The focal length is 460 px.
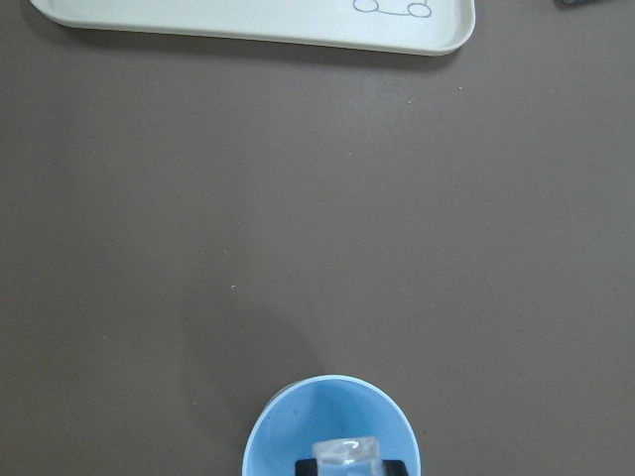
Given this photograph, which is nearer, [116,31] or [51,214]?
[51,214]

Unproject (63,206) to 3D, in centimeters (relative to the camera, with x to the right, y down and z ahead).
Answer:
(-15.8, -2.1, 28.6)

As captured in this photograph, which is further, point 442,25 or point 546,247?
point 442,25

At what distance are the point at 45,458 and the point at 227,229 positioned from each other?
0.17 meters

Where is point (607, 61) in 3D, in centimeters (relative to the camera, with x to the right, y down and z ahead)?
(24.1, -14.9, 38.2)

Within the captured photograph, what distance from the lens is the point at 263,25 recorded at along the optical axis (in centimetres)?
33.5

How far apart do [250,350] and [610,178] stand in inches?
11.82

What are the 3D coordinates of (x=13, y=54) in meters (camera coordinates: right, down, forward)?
(-0.202, -0.124, 0.303)

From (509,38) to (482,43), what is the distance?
0.03 m

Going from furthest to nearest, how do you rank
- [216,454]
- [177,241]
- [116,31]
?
[116,31], [177,241], [216,454]

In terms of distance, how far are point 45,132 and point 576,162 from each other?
0.38m

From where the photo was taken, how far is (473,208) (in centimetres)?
33.1

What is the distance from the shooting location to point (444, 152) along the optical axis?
338 millimetres

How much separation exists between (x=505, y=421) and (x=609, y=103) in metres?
0.27

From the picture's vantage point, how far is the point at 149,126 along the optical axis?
30.7 centimetres

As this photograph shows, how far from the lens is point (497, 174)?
341 mm

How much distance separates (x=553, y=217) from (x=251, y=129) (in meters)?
0.23

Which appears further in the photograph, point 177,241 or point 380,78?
point 380,78

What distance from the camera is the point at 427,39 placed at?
0.36 metres

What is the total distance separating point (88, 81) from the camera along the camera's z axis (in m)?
0.31

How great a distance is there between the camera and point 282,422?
0.26 metres

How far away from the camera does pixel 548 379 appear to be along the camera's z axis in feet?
1.02

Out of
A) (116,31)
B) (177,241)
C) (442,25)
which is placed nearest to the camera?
(177,241)
